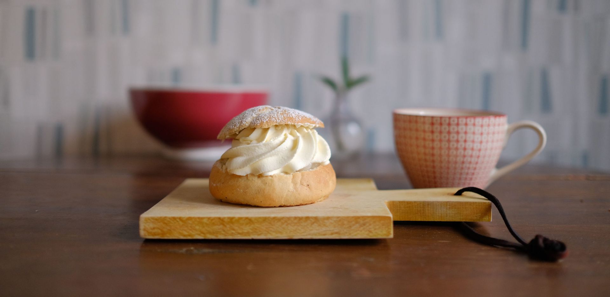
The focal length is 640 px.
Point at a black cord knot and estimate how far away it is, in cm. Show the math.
Location: (531, 249)
Edge pixels: (454, 194), (560, 258)
Span in pixels = √((560 - 454)² + (258 - 194)²) = 124 px
True span ≈ 7.2 cm
Distance from the camera = focal length × true span / span in pixels = 640 × 7.2 / 124 = 37.2 cm
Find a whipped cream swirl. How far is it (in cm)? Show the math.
Location: (275, 150)
Edge pixels: (222, 155), (329, 148)
Span in pixels = √((329 - 222)² + (155 - 148)²) = 107 px
True span ≈ 7.4 cm
Distance from the camera = focal length × true span / span in pixels = 640 × 7.4 / 107 = 44.3 cm
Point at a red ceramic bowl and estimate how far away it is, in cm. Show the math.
Location: (191, 112)
Edge pixels: (137, 117), (266, 101)
Span in pixels = √((266 - 137)² + (117 - 101)²) = 130 px
True span ≈ 13.9 cm
Distance from the camera = focal length × true span / span in pixels = 640 × 13.9 / 130 = 68.4 cm
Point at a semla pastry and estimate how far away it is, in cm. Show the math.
Location: (273, 160)
Edge pixels: (213, 165), (329, 155)
Span in pixels = √((329 - 213)² + (165 - 155)²) = 116 px
True span ≈ 7.9 cm
Distance from the camera = focal length × true span / span in pixels = 640 × 7.9 / 116 = 43.6 cm
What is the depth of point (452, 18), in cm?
77.4
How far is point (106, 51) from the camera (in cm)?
78.5
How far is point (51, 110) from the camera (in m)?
0.80
